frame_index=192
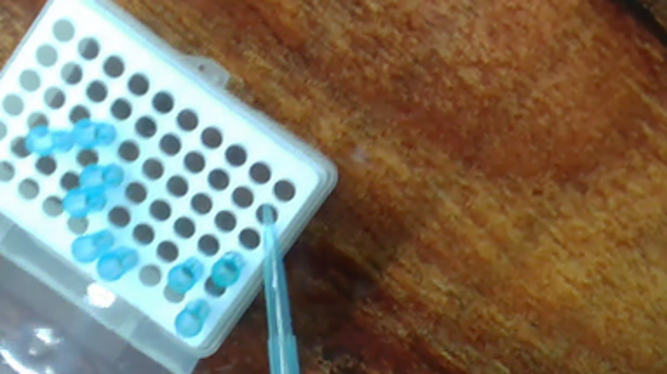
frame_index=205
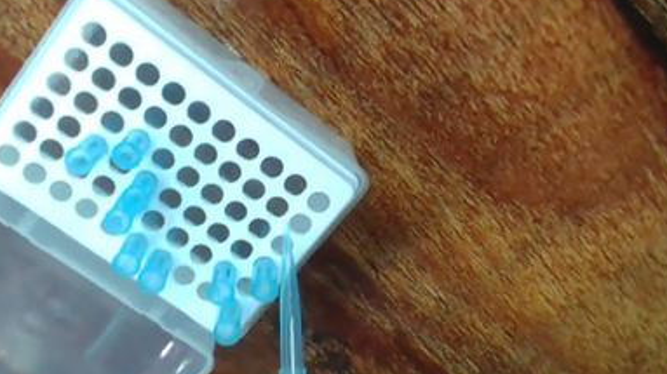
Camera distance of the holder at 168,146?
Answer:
269 mm
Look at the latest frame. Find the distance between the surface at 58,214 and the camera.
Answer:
273 mm
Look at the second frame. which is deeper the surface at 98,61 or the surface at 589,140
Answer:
the surface at 589,140
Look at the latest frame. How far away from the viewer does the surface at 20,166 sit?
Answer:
267 mm
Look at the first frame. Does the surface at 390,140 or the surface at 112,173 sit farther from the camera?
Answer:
the surface at 390,140
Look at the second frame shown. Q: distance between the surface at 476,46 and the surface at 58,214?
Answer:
174 mm
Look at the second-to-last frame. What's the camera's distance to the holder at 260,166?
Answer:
274 mm
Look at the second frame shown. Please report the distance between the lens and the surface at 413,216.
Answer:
341 mm
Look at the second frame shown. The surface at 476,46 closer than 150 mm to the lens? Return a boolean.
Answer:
false
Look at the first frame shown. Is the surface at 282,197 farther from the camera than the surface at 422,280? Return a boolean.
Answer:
false
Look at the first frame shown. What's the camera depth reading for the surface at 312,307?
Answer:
333 mm
